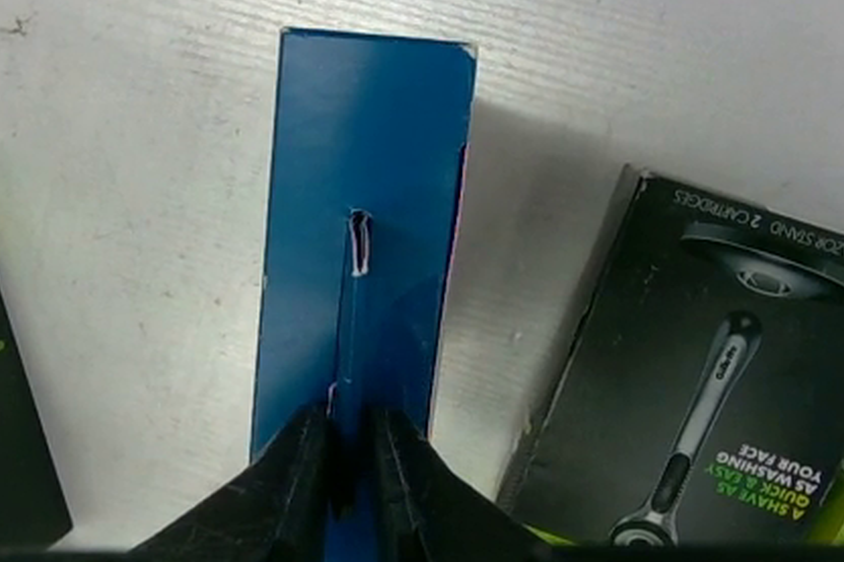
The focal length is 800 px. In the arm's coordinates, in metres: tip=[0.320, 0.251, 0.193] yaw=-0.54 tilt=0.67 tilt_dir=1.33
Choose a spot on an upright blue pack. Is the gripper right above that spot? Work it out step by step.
Upright blue pack: pixel (368, 191)
Going straight down, the gripper lands at: (337, 410)
Offset right in the image ≈ 0.005 m
Offset up in the image ≈ 0.040 m
Image right, in the arm's axes = (cos(yaw), sin(yaw)) = (cos(-0.54), sin(-0.54)) = (0.858, -0.514)
Image up, in the arm's axes = (-sin(yaw), cos(yaw)) = (0.514, 0.858)
Move = offset right × image right + offset up × image up = 0.005 × (0.858, -0.514) + 0.040 × (0.514, 0.858) = (0.025, 0.032) m
Goal = tip + move = (0.320, 0.251) + (0.025, 0.032) = (0.345, 0.283) m
Distance to move = √(0.025² + 0.032²) = 0.041 m
Lined up (within 0.02 m)? 0.041 ≥ 0.02, so no
